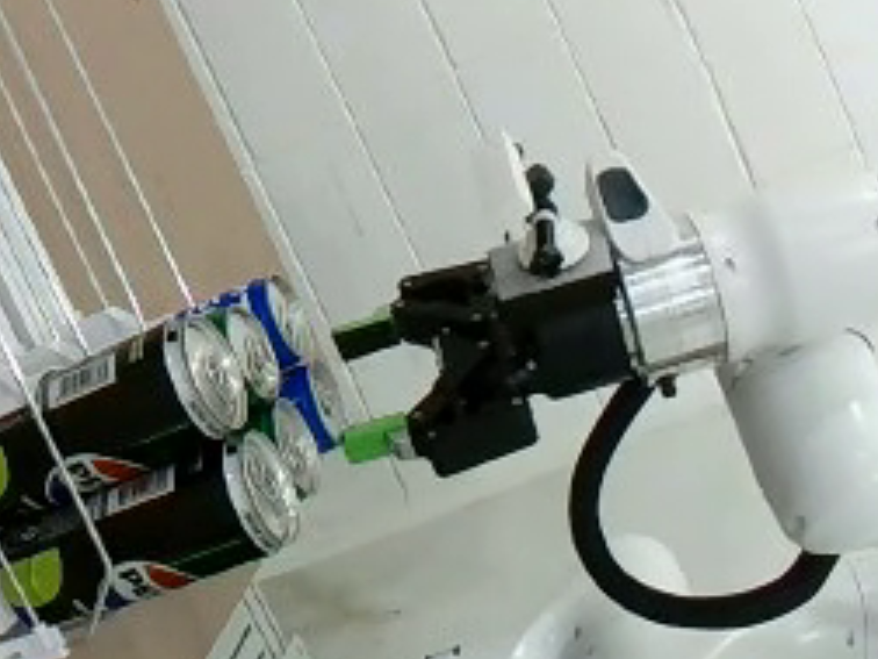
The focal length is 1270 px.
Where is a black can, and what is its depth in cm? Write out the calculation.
Location: (134, 409)
Edges: (67, 369), (119, 483)
Size in the image = √((119 - 67)² + (483 - 369)²) = 125 px
Real size ≈ 5.4 cm
Distance = focal length × real size / size in the image = 1270 × 5.4 / 125 = 54.9 cm
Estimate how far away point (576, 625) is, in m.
1.065
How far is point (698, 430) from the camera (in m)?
2.084
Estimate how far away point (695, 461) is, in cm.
210.1
